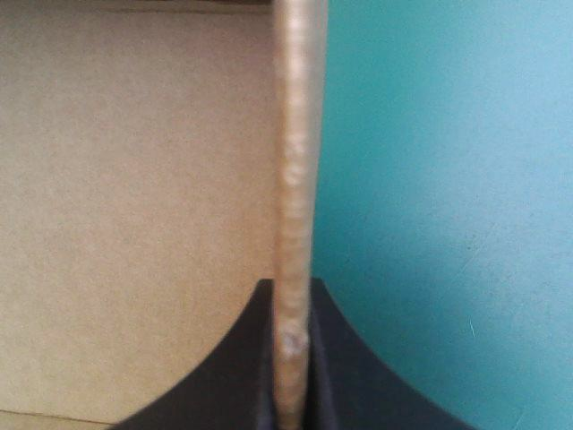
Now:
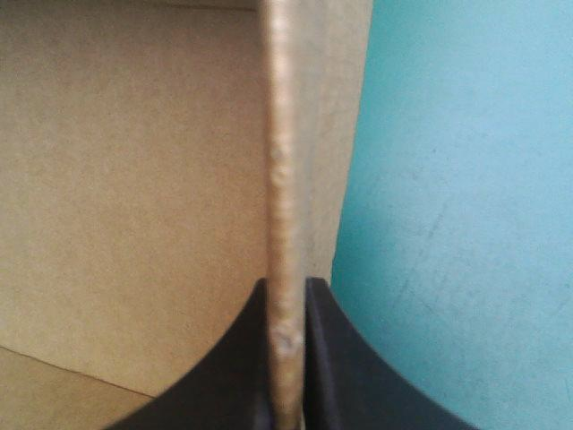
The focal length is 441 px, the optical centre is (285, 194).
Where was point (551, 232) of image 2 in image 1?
[448, 207]
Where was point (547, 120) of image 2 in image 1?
[443, 121]
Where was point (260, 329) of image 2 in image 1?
on the gripper
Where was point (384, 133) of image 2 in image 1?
[325, 147]
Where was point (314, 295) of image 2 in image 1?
on the gripper
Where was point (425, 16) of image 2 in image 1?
[352, 54]
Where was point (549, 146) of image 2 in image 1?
[445, 141]
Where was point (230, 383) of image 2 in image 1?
on the gripper
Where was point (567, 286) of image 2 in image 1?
[461, 247]
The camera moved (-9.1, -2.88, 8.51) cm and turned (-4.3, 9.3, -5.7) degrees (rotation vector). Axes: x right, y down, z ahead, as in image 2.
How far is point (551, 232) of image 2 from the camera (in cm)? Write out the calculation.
Match in image 1: (448, 207)
Lens distortion: small
Without the rotation = (448, 207) rotated by (4.3, -9.3, 5.7) degrees = (370, 186)
Shift in x = 370 − 551 = -181 px
Pixels from centre = 370 − 285 = 85 px
Depth = (focal length × move right − pixels from centre × move ahead) / shift = (441 × (-9.1) − 85 × 8.51) / (-181) = (-4013.1 − 723.35) / (-181) = -4736.45 / (-181) = 26.2 cm
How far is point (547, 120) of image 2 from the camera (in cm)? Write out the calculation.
Match in image 1: (443, 121)
Lens distortion: small
Without the rotation = (443, 121) rotated by (4.3, -9.3, 5.7) degrees = (375, 103)
Shift in x = 375 − 547 = -172 px
Pixels from centre = 375 − 285 = 90 px
Depth = (focal length × move right − pixels from centre × move ahead) / shift = (441 × (-9.1) − 90 × 8.51) / (-172) = (-4013.1 − 765.9) / (-172) = -4779 / (-172) = 27.8 cm
